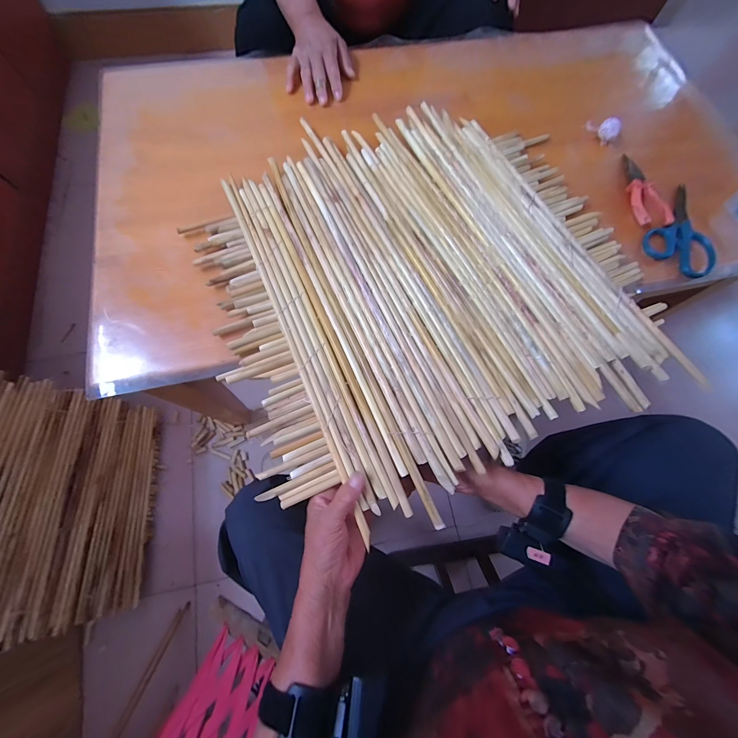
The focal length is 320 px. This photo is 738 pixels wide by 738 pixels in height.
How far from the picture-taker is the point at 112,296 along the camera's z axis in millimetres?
414

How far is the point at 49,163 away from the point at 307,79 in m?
0.904

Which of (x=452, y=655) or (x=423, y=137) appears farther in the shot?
(x=423, y=137)

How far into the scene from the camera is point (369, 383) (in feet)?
1.219

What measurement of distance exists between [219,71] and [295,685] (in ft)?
3.005

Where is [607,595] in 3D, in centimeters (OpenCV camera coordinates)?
(26.8, 25.5, 35.8)

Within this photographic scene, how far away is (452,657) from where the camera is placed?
0.309 metres

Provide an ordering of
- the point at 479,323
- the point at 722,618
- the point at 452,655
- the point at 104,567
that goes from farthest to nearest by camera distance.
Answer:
the point at 104,567 > the point at 479,323 > the point at 452,655 > the point at 722,618

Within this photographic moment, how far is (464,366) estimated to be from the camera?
15.07 inches

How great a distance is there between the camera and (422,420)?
1.174ft

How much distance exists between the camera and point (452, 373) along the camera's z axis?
37.9 centimetres

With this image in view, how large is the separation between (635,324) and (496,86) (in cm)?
50.9

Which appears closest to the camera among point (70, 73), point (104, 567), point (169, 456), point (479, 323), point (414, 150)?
point (479, 323)

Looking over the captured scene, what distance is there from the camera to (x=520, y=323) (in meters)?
0.401

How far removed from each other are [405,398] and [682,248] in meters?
0.471

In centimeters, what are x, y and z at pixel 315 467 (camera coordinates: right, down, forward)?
(-5.8, 10.7, 34.4)

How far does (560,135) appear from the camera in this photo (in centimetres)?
54.5

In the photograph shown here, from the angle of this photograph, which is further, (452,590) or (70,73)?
(70,73)

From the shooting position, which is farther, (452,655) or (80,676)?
(80,676)

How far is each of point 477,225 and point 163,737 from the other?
82.6cm

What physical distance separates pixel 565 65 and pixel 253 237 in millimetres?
660

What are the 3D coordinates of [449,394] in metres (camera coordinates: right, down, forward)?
(0.094, 0.030, 0.370)

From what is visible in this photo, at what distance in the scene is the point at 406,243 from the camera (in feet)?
1.438
